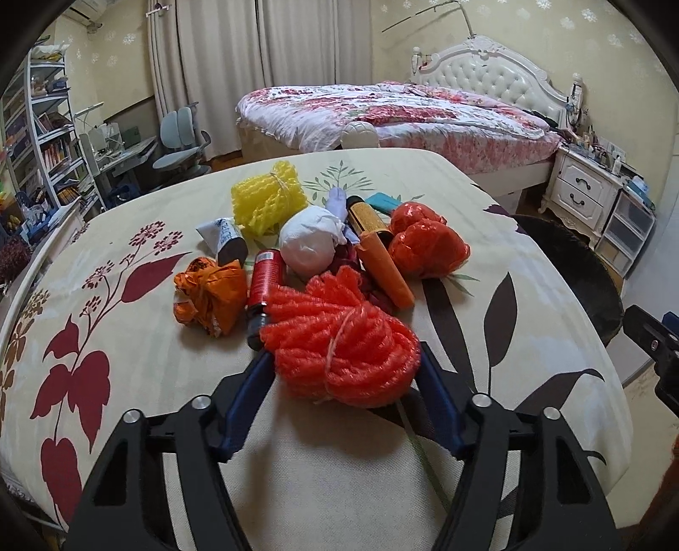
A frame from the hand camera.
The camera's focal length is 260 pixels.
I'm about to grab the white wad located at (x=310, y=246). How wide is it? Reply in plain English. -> roughly 0.037 m
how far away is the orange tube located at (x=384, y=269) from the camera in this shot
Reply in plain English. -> 0.152 m, roughly.
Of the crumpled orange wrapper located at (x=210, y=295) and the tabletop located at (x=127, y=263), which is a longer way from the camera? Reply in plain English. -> That's the tabletop.
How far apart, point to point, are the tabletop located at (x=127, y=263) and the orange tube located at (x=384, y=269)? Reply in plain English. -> It's about 0.273 m.
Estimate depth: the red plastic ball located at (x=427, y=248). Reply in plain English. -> 0.155 m from the camera.
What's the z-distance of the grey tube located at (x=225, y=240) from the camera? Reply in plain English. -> Approximately 0.167 m.
